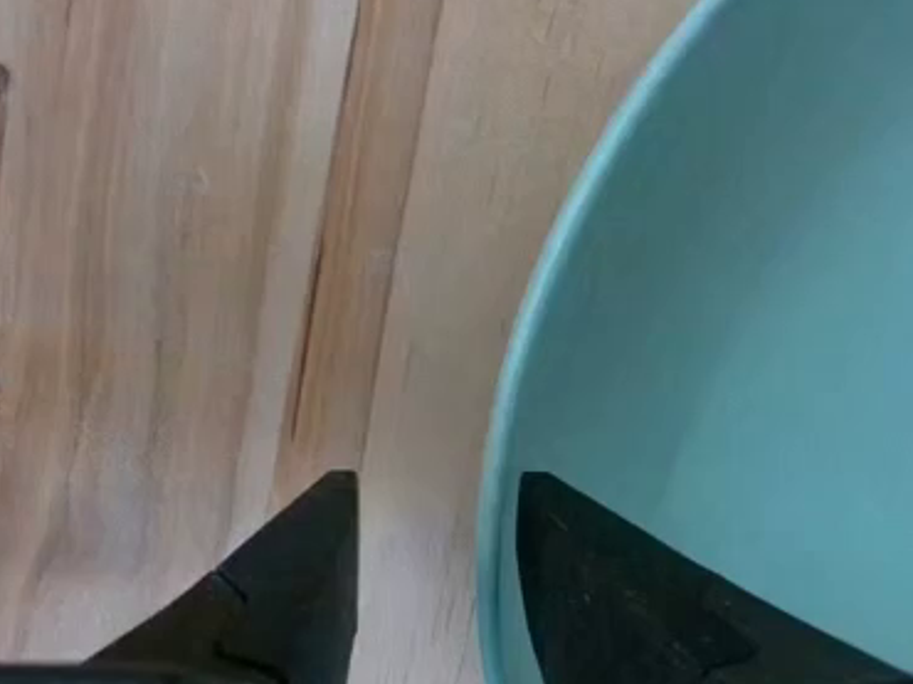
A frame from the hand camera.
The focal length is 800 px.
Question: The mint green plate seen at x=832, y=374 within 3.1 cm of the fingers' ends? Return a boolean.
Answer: False

